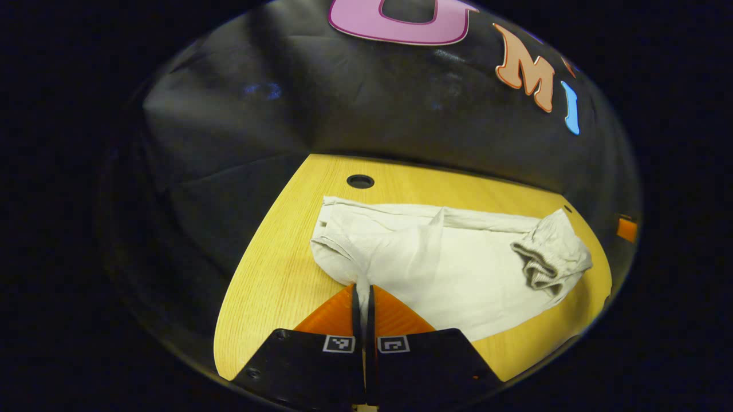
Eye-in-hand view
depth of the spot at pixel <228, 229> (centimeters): 40.8
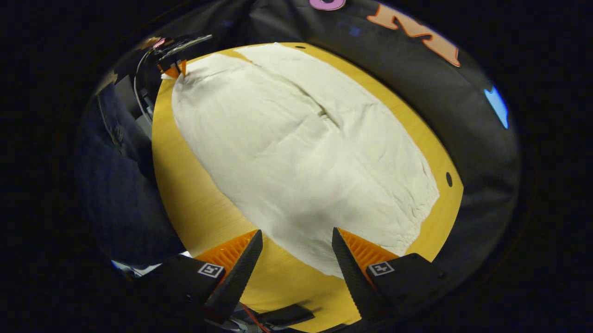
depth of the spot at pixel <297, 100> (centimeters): 27.0
